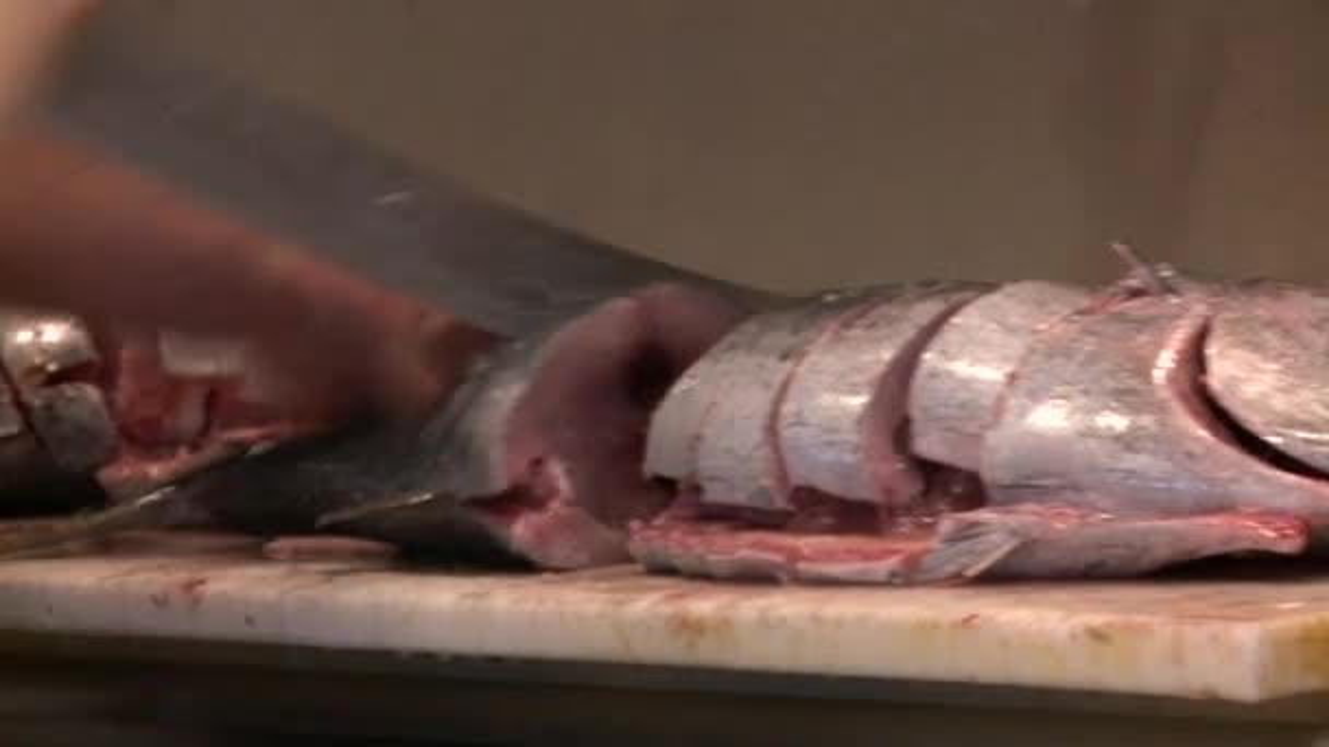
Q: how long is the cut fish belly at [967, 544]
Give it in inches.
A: The maximum extent of the cut fish belly at [967, 544] is roughly 13.2 inches.
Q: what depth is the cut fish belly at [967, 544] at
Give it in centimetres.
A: The cut fish belly at [967, 544] has a depth from the camera of 185.7 centimetres.
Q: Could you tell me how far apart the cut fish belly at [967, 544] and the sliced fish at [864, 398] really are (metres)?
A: The direct distance between the cut fish belly at [967, 544] and the sliced fish at [864, 398] works out to 0.143 metres.
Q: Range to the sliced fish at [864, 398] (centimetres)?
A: The distance between the lens and the sliced fish at [864, 398] is 197.2 centimetres.
